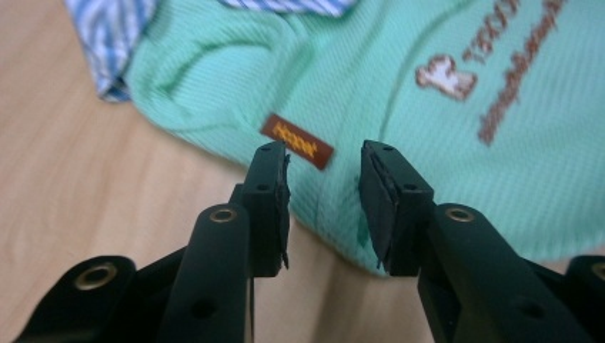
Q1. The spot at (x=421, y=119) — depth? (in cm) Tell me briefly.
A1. About 12.5 centimetres from the camera.

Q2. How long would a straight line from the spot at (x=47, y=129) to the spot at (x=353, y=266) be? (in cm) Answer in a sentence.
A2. The distance is about 16.0 centimetres.

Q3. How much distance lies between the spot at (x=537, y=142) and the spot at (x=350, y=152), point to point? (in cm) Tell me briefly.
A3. ~7.0 centimetres

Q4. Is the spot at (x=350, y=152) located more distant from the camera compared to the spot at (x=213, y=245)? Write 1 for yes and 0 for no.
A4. 1

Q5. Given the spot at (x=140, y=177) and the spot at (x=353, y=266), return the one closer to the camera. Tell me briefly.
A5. Closer: the spot at (x=353, y=266)

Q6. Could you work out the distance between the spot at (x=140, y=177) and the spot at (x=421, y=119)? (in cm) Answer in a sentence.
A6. That's roughly 12.1 centimetres.

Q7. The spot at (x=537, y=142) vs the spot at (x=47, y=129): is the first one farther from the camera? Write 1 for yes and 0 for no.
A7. 0

